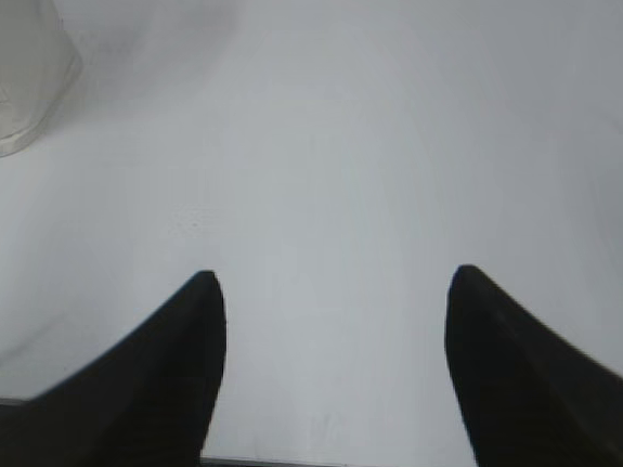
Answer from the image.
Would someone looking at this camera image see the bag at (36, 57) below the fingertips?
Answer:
no
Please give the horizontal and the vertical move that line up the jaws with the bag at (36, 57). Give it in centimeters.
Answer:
22 left, then 1 up
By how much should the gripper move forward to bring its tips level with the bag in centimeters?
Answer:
31
